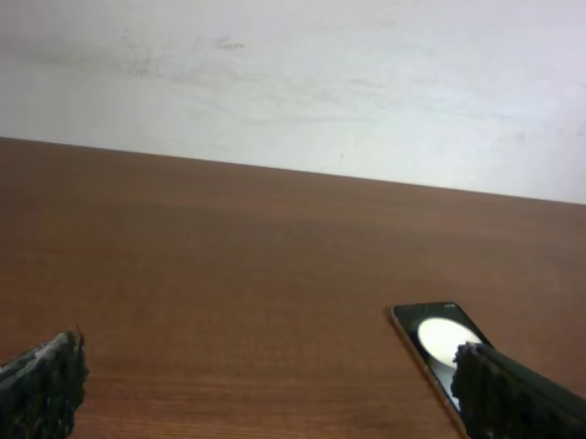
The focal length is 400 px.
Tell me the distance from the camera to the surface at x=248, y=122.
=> 59.2 centimeters.
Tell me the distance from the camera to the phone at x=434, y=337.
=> 34.7 centimeters.
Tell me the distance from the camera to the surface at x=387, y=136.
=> 61.3 centimeters.
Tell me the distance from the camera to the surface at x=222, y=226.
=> 46.3 centimeters.
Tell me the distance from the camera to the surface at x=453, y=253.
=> 48.6 centimeters.
